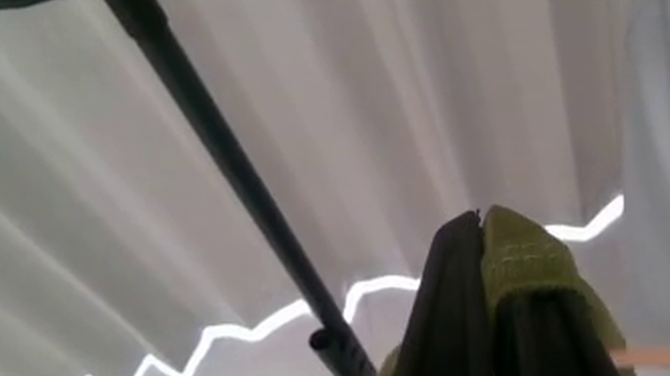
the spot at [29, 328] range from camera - 148.2 centimeters
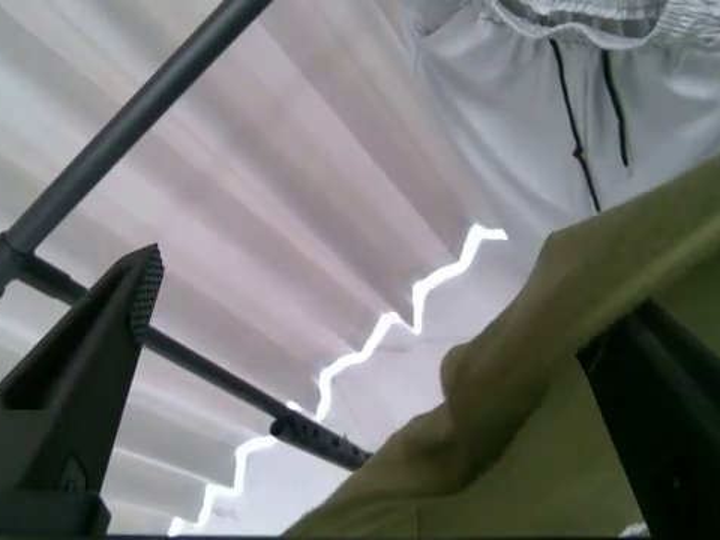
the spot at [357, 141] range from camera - 115.6 centimeters
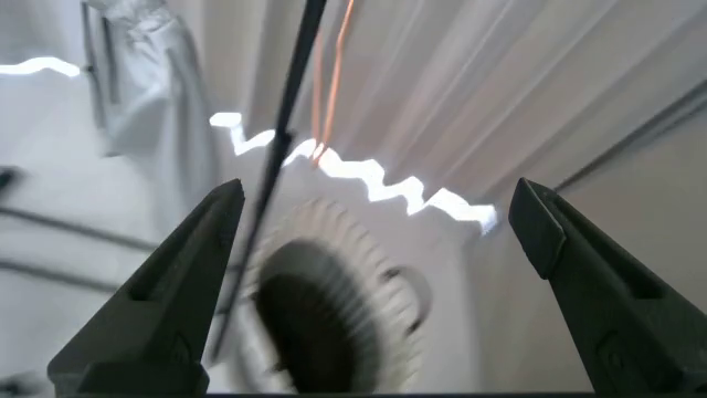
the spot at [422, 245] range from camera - 149.6 centimeters
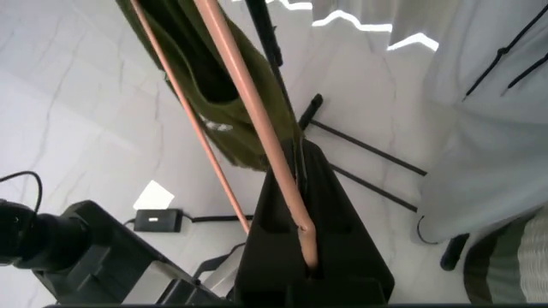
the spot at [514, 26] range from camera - 35.9 centimeters
